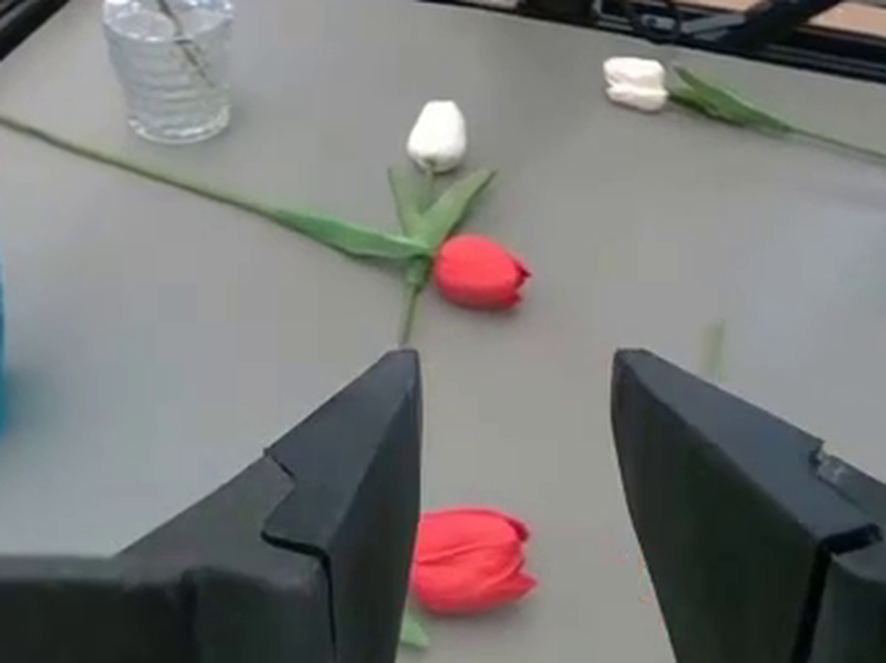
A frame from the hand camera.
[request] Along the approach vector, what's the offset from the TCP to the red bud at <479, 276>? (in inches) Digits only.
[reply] 10.8
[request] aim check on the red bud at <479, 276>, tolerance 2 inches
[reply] No.
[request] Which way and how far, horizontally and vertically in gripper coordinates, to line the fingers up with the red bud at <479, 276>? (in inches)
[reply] 0.2 right, 3.4 down
